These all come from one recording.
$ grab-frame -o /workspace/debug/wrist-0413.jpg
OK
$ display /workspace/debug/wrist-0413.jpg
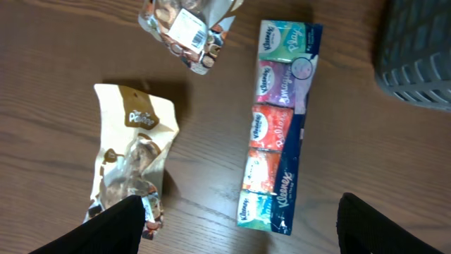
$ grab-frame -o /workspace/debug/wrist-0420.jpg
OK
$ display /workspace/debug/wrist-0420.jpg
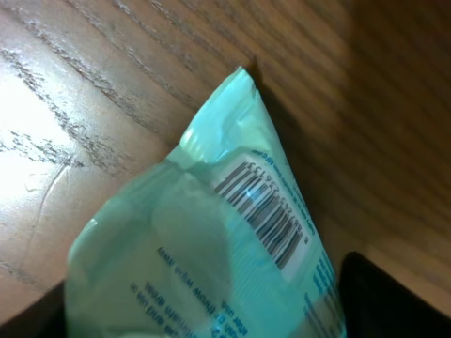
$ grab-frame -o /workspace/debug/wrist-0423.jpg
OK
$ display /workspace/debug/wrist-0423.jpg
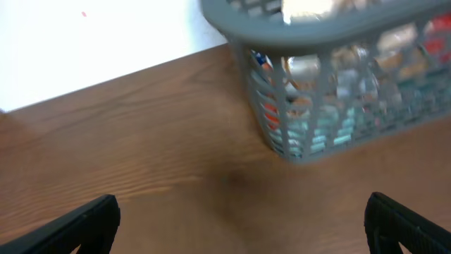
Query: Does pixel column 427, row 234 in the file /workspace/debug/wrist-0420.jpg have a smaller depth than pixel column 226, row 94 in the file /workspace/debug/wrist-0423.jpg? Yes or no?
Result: Yes
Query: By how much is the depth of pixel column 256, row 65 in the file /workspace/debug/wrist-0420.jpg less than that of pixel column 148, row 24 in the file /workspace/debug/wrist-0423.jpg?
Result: 440 millimeters
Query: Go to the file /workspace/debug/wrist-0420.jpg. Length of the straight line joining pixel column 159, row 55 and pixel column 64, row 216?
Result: ~57 millimeters
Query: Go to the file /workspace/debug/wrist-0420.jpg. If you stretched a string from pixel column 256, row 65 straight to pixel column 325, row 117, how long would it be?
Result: ~26 millimeters
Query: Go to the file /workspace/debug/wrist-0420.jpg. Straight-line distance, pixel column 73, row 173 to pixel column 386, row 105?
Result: ~95 millimeters
